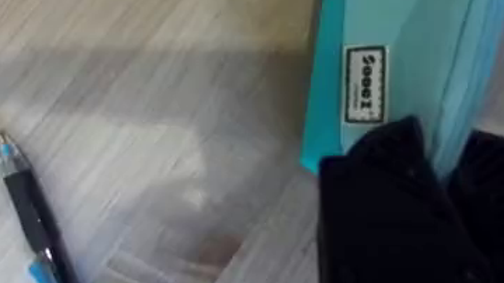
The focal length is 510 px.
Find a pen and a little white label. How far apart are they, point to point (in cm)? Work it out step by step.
Pen: at (51, 268), depth ≈ 21.3 cm
Little white label: at (364, 67), depth ≈ 20.5 cm
Difference in the image plane ≈ 15.4 cm
Depth difference = 21.3 − 20.5 = 0.8 cm
Total distance = √(difference in the image plane² + depth difference²) = √(15.4² + 0.8²) = 15.4 cm
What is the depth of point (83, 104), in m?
0.23
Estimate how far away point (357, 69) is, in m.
0.21
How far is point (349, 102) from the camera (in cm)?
20.6
